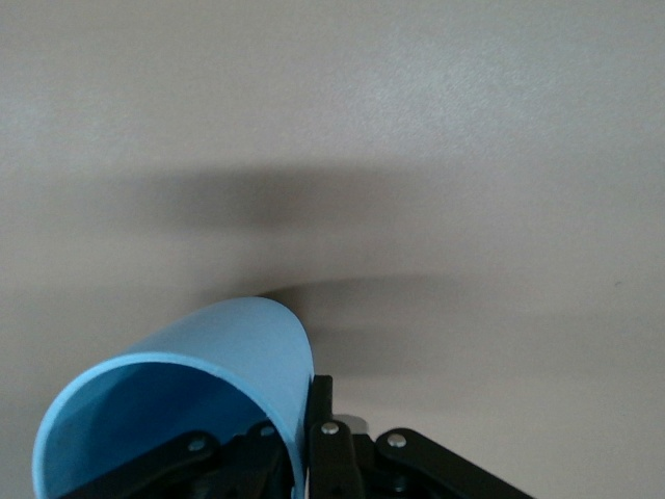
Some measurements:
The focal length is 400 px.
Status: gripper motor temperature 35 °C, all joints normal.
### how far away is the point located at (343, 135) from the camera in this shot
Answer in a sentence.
It's 18.4 cm away.

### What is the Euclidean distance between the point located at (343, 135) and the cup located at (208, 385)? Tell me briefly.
13.4 cm

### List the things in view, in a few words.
Blue cup, black gripper, pale surface

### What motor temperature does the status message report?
The gripper motor temperature is reported as 35 °C.

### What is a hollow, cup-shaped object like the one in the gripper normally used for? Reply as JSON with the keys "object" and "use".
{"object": "cup", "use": "holding drinks"}

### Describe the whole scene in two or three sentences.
A light blue, cup-like object lies tilted with its open end facing the lower left, held by black gripper fingers with silver screws. Behind it is a plain, pale greyish surface with soft shadows and a faint sheen.

